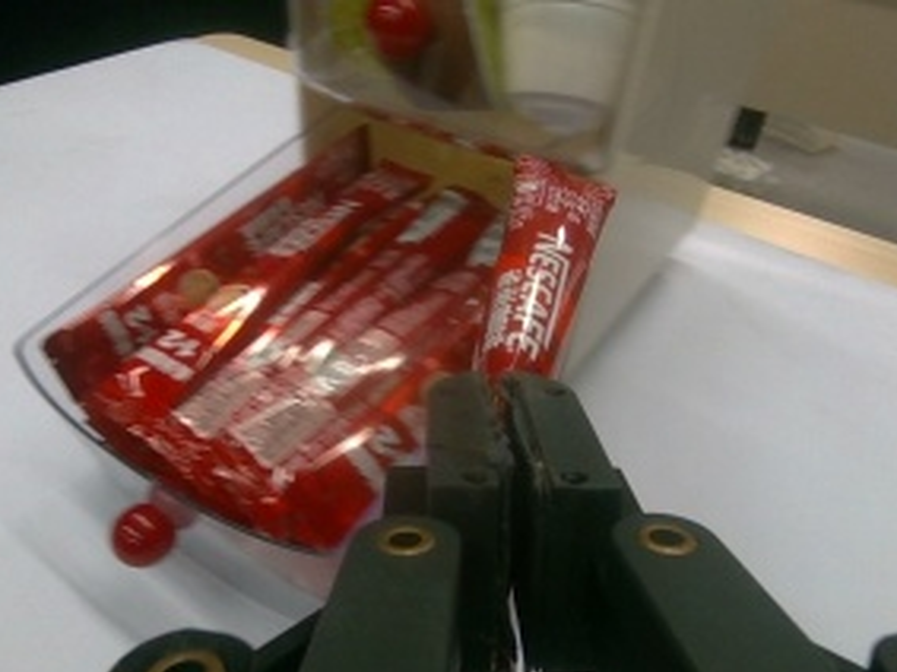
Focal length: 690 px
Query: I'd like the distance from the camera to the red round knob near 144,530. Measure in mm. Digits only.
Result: 182
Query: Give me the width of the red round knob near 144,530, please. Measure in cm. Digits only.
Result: 1.5
